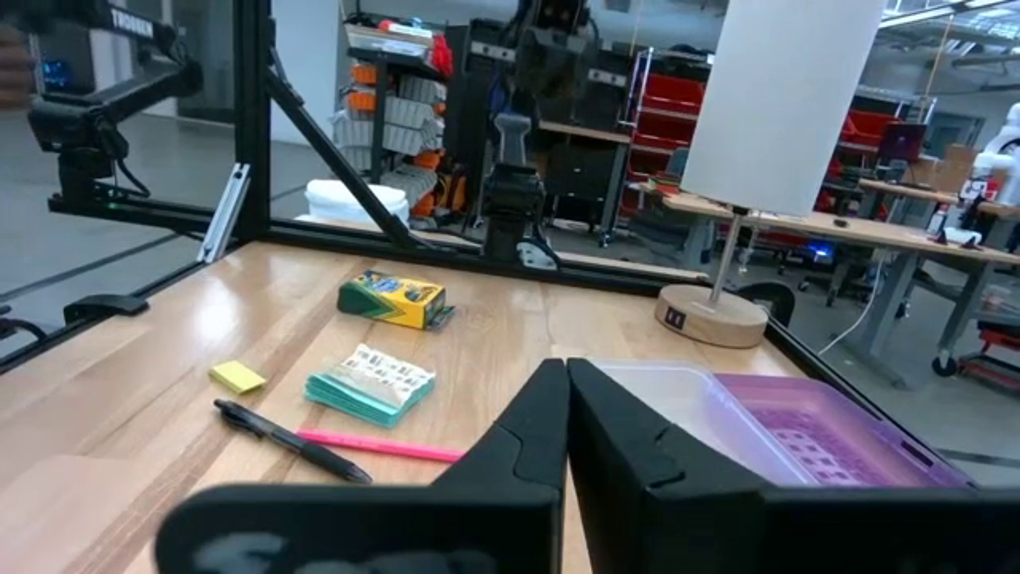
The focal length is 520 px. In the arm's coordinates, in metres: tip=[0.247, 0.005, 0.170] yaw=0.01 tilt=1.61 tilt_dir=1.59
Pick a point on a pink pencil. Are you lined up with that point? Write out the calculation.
Pink pencil: pixel (335, 439)
Spot straight below the gripper: below the image
Error right in the image ≈ -0.110 m
Error up in the image ≈ 0.209 m
Image right, in the arm's axes = (cos(yaw), sin(yaw)) = (cos(0.01), sin(0.01)) = (1.000, 0.010)
Image up, in the arm's axes = (-sin(yaw), cos(yaw)) = (-0.010, 1.000)
Move = error right × image right + error up × image up = -0.110 × (1.000, 0.010) + 0.209 × (-0.010, 1.000) = (-0.112, 0.208) m
Target = tip + move = (0.247, 0.005) + (-0.112, 0.208) = (0.135, 0.213) m
Distance to move = √((-0.112)² + 0.208²) = 0.236 m
Lined up (within 0.02 m)? 0.236 ≥ 0.02, so no
